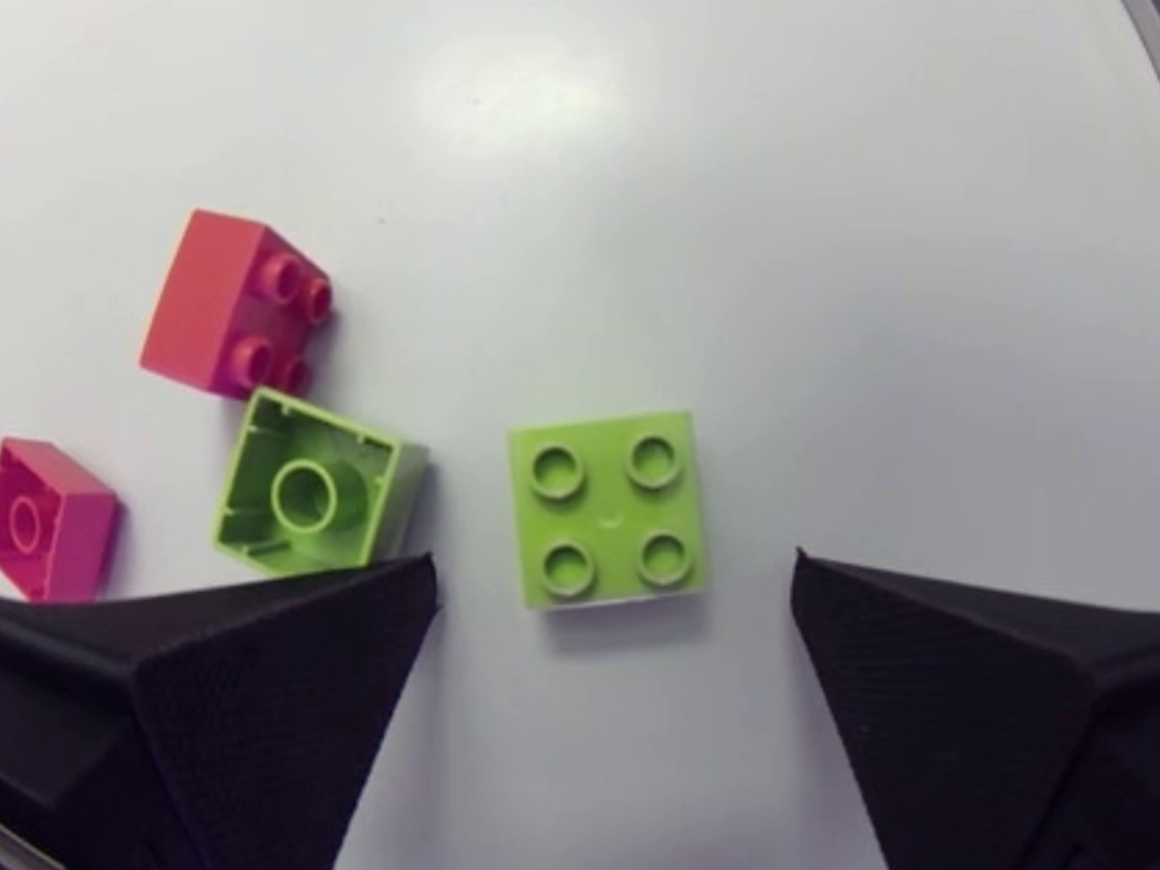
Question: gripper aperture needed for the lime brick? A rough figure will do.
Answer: ~3 cm

